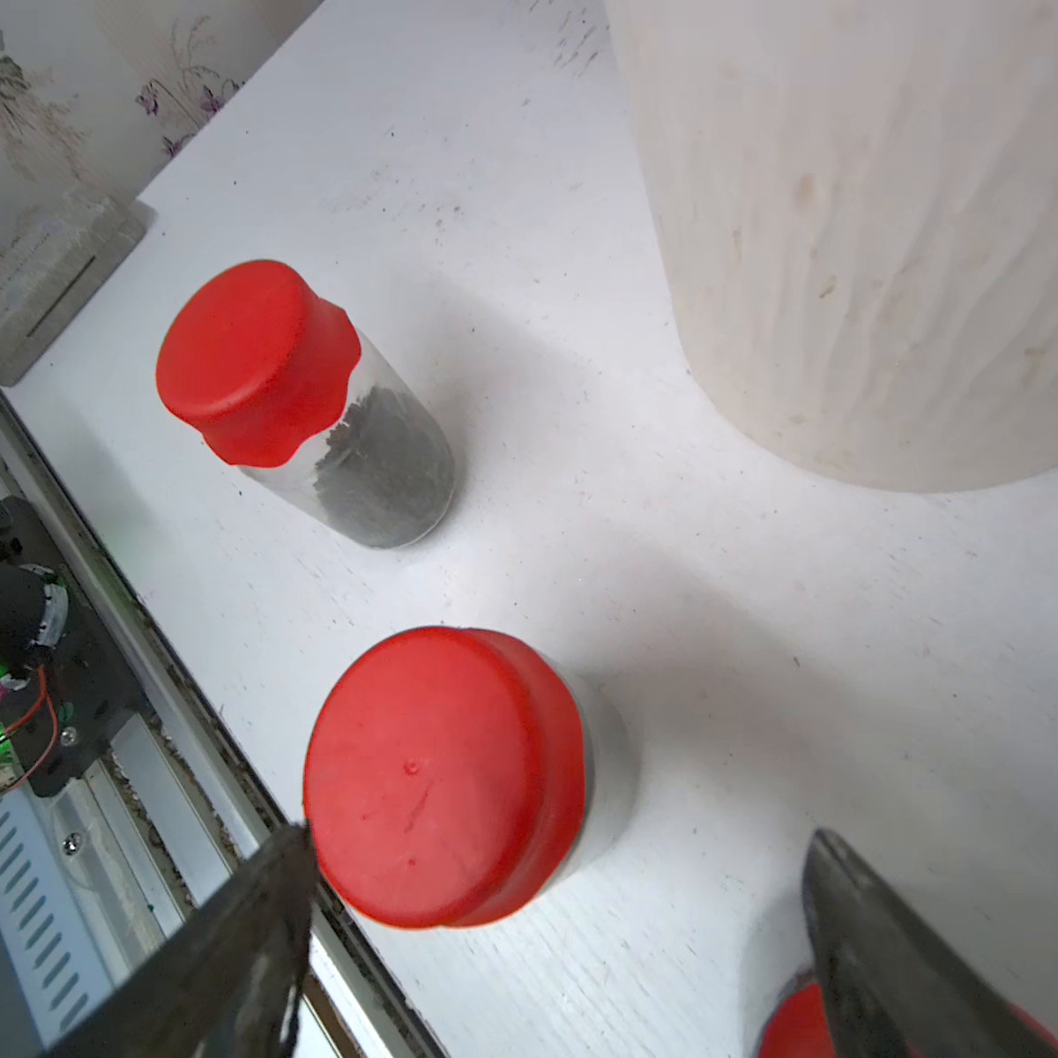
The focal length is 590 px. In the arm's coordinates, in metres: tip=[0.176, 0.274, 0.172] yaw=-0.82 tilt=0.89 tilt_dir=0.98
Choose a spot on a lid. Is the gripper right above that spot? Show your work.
Lid: at (449, 755)
Where the gripper would land: (661, 820)
Error right in the picture ≈ -0.030 m
Error up in the picture ≈ 0.016 m
Picture right, in the arm's axes = (cos(yaw), sin(yaw)) = (cos(-0.82), sin(-0.82)) = (0.682, -0.731)
Picture up, in the arm's axes = (-sin(yaw), cos(yaw)) = (0.731, 0.682)
Move = error right · picture right + error up · picture up = -0.030 · (0.682, -0.731) + 0.016 · (0.731, 0.682) = (-0.009, 0.033) m
New position = tip + move = (0.176, 0.274) + (-0.009, 0.033) = (0.167, 0.307) m
Distance to move = √((-0.009)² + 0.033²) = 0.034 m
Lined up (within 0.02 m)? 0.034 ≥ 0.02, so no
